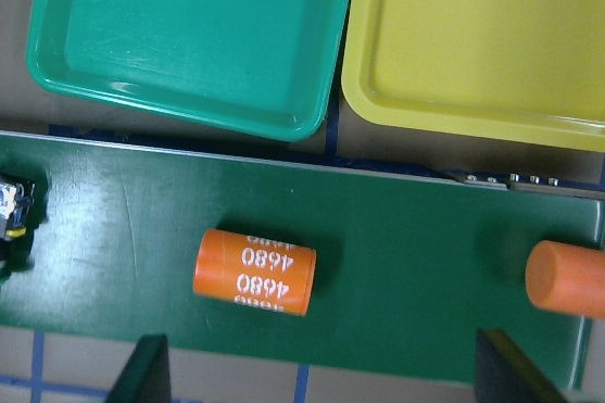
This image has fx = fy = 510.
From the labelled orange cylinder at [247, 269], the jaws are off to the right as seen in the photo.
In the image, the labelled orange cylinder is, relative to the yellow tray at [486, 33], on the left.
The answer for where the yellow tray at [486, 33] is vertically in the image relative to the labelled orange cylinder is up.
